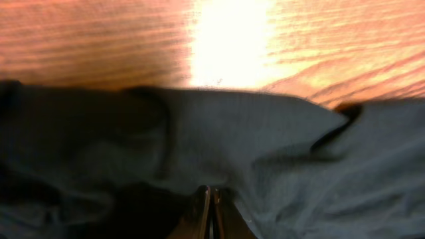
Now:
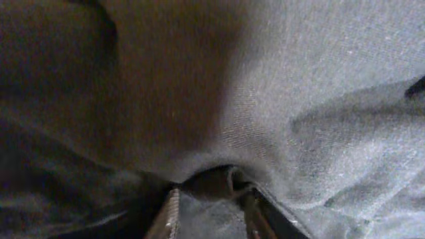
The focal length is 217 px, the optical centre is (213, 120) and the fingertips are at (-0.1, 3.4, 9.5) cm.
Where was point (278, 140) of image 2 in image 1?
[244, 174]
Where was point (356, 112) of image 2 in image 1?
[284, 158]
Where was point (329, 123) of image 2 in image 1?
[270, 164]
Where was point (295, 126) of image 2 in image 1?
[253, 165]
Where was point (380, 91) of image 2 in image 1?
[297, 147]
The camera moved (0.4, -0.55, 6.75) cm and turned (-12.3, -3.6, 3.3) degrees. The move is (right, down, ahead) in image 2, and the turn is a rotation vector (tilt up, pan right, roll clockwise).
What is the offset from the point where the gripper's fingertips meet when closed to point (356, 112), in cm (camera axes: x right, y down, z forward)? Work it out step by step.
Match in image 1: (284, 158)
Lens distortion: small
With the camera's turn undone = (284, 158) rotated by (12.3, 3.6, -3.3) degrees = (299, 107)
Parallax in x = 299 − 356 = -57 px
Pixels from centre = 299 − 213 = 86 px
Depth = (focal length × move right − pixels from centre × move ahead) / parallax = (217 × 0.4 − 86 × 6.75) / (-57) = (86.8 − 580.5) / (-57) = -493.7 / (-57) = 8.7 cm
Right of the camera = (x − centre x) × depth / focal length = (356 − 213) × 8.7 / 217 = 5.7 cm
Down from the camera = (y − centre y) × depth / focal length = (112 − 120) × 8.7 / 217 = -0.3 cm
From the fingertips = (right, down, depth) − fingertips = (5.7, -0.3, 8.7) − (-0.1, 3.4, 9.5) = (5.8, -3.7, -0.8) cm
If I closed now, would that point be between the fingertips? no
